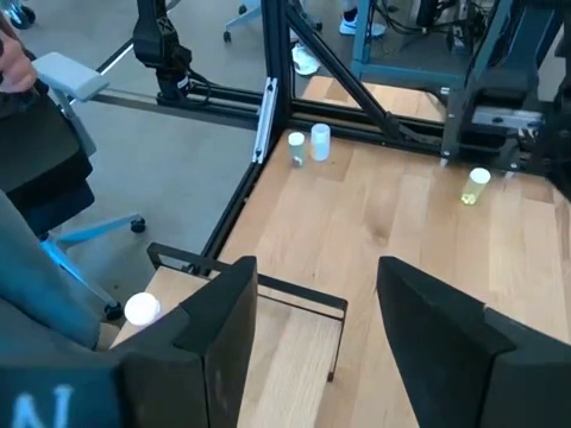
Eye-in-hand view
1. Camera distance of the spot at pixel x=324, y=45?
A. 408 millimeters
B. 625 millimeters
B.
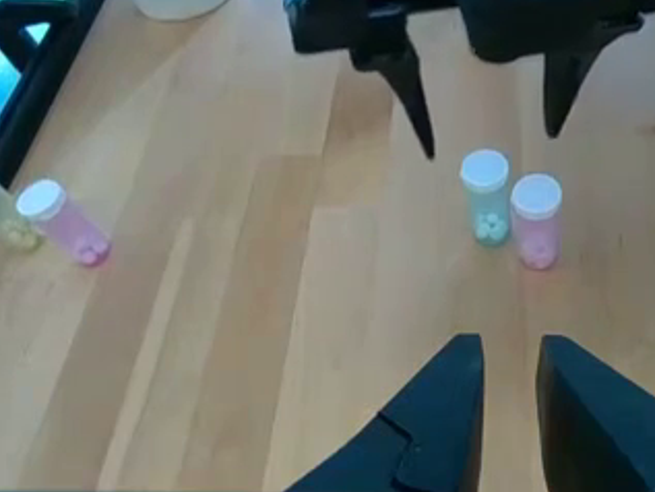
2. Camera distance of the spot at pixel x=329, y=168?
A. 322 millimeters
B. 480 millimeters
B.
